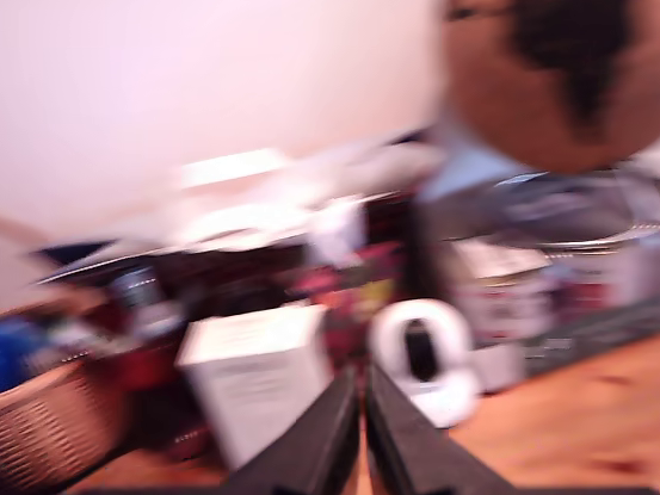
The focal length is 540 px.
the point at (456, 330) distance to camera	45.7 centimeters.
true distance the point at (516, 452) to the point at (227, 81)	44.7 centimeters.
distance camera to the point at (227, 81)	56.6 centimeters.
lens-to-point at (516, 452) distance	44.7 centimeters.
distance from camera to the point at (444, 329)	45.1 centimeters.
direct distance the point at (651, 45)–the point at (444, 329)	26.2 centimeters.
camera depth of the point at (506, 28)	39.8 centimeters.
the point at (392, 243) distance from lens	50.4 centimeters.
